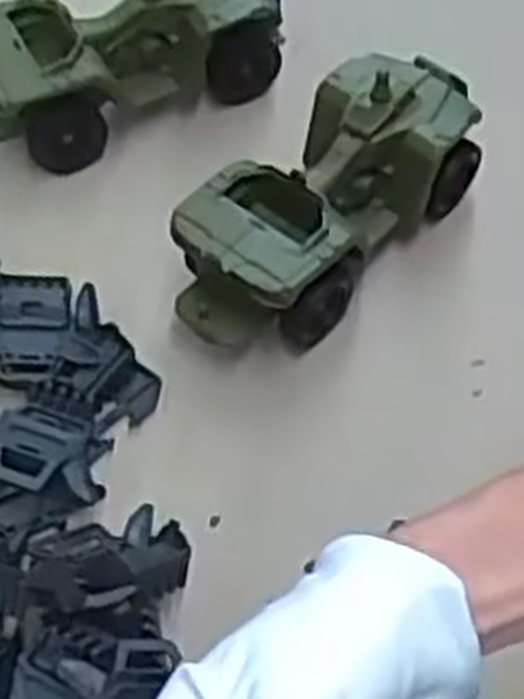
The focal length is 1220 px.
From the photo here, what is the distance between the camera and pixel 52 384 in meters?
0.592

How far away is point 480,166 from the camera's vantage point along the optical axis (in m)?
0.678

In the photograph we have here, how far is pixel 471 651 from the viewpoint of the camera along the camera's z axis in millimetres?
360

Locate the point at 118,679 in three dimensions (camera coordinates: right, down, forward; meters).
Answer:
(-0.057, 0.131, 0.482)

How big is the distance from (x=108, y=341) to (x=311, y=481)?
0.126m

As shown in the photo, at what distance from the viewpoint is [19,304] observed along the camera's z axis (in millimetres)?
607

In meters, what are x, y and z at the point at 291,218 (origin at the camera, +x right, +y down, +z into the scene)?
(0.015, -0.065, 0.610)

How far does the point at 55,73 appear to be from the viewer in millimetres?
642

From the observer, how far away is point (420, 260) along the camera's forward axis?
0.661 meters

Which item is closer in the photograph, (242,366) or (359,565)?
(359,565)

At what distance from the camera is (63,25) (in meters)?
0.669

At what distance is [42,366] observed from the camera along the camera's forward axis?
23.59 inches

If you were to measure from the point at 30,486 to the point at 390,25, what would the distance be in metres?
0.576

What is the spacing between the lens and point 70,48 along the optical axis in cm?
67.0

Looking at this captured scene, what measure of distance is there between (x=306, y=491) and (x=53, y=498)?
133 millimetres

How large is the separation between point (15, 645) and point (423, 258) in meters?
0.300

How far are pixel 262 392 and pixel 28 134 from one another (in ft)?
0.643

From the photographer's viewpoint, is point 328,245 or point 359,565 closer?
point 359,565

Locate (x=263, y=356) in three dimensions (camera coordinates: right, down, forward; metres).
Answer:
(0.001, 0.003, 0.620)

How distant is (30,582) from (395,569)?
19.3 centimetres
